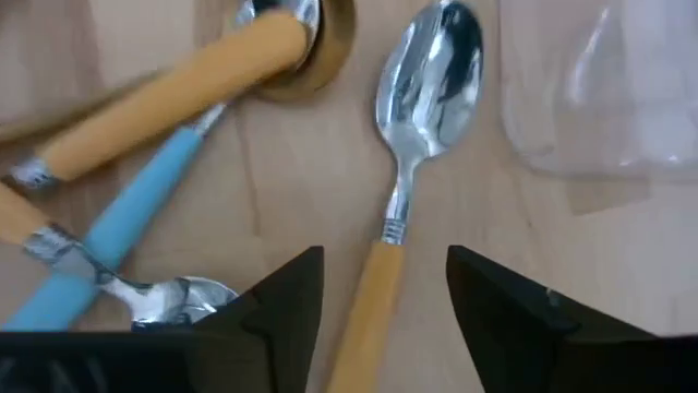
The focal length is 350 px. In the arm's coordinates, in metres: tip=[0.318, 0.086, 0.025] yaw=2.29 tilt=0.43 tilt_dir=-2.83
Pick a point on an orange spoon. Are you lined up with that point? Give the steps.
Orange spoon: pixel (409, 153)
Where the gripper would land: (361, 245)
Offset right in the image ~ 0.020 m
Offset up in the image ~ 0.038 m
Image right, in the arm's axes = (cos(yaw), sin(yaw)) = (cos(2.29), sin(2.29)) = (-0.659, 0.752)
Image up, in the arm's axes = (-sin(yaw), cos(yaw)) = (-0.752, -0.659)
Move = offset right * image right + offset up * image up = 0.020 * (-0.659, 0.752) + 0.038 * (-0.752, -0.659) = (-0.042, -0.010) m
Target = tip + move = (0.318, 0.086) + (-0.042, -0.010) = (0.276, 0.076) m
Length of the move = sqrt((-0.042)**2 + (-0.010)**2) = 0.043 m
Lined up (within 0.02 m)? 0.043 >= 0.02, so no
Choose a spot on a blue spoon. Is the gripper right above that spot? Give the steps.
Blue spoon: pixel (130, 223)
Where the gripper would land: (361, 245)
Offset right in the image ~ -0.084 m
Offset up in the image ~ 0.009 m
Image right, in the arm's axes = (cos(yaw), sin(yaw)) = (cos(2.29), sin(2.29)) = (-0.659, 0.752)
Image up, in the arm's axes = (-sin(yaw), cos(yaw)) = (-0.752, -0.659)
Move = offset right * image right + offset up * image up = -0.084 * (-0.659, 0.752) + 0.009 * (-0.752, -0.659) = (0.049, -0.069) m
Target = tip + move = (0.318, 0.086) + (0.049, -0.069) = (0.367, 0.017) m
Length of the move = sqrt(0.049**2 + (-0.069)**2) = 0.085 m
Lined up (within 0.02 m)? 0.085 >= 0.02, so no
